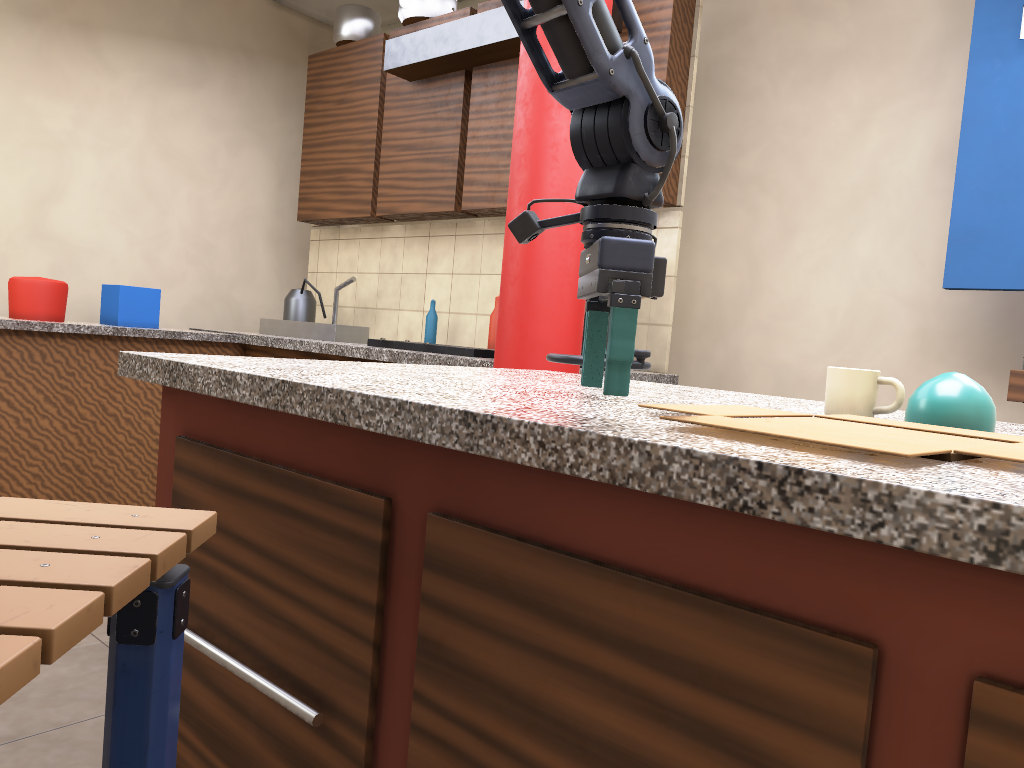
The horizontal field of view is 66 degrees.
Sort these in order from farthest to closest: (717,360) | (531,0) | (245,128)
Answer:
(245,128) > (717,360) > (531,0)

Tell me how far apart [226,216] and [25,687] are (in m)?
3.326

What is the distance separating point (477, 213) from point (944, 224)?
202.2 cm

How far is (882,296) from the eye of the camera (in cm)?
308.2

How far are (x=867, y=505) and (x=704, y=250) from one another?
3233 millimetres

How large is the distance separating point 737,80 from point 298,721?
3340 millimetres

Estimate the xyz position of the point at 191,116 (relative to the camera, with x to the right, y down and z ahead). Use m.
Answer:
(-1.872, -1.562, 4.563)

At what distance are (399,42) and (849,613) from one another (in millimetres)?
3836

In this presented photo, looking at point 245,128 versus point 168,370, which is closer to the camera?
point 168,370

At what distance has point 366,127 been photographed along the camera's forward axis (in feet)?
14.026

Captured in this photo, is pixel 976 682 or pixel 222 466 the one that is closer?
pixel 976 682

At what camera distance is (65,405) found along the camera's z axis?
351.4cm

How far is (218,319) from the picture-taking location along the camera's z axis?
4814mm

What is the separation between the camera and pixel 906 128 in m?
3.034

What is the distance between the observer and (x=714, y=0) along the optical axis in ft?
11.735

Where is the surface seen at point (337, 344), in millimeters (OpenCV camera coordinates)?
(-784, -177, 3510)

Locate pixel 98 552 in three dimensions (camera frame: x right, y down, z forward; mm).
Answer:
(-287, 117, 542)

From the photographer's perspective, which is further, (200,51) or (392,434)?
(200,51)

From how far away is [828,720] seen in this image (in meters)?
0.552

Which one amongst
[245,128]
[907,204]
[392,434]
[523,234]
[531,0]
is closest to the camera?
[531,0]

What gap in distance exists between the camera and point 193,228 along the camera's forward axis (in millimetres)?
4639

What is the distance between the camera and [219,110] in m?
4.686

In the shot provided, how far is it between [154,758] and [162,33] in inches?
185.23
